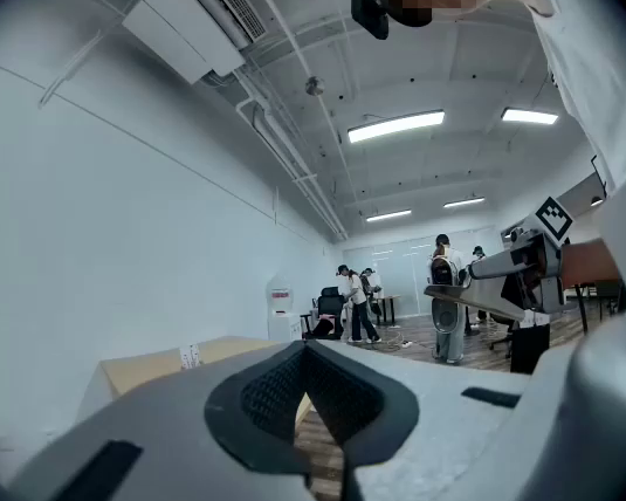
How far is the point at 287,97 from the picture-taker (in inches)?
81.14

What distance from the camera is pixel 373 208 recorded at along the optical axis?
558.4 centimetres

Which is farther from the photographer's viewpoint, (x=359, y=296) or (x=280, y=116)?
(x=359, y=296)

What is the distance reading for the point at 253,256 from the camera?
194.0 cm

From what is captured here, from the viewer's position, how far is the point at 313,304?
11.398 feet

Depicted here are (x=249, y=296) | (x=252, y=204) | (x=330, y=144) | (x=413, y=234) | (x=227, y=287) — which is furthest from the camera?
(x=413, y=234)

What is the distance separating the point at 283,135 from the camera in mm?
1769

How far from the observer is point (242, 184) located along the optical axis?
1.940 metres

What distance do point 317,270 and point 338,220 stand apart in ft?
4.400

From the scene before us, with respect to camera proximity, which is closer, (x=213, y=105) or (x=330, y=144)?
(x=213, y=105)

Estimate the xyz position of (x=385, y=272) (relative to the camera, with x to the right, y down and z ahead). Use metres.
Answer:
(2.268, 0.667, 5.331)

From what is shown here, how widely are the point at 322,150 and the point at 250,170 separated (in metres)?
1.848

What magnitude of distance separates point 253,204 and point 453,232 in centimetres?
585.0

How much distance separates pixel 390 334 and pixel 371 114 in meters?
4.216

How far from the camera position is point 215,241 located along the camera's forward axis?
144.9cm

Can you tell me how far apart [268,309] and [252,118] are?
2168mm

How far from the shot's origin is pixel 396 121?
1713mm

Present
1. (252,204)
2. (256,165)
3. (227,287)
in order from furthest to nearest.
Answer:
(256,165)
(252,204)
(227,287)

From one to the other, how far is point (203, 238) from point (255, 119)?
131.7 centimetres

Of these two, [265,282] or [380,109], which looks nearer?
[265,282]

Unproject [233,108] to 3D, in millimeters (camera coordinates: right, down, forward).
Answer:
(-926, -1722, 1680)

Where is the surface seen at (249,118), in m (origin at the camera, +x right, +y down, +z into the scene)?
(-0.635, -1.375, 1.532)

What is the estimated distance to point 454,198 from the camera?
4939 mm
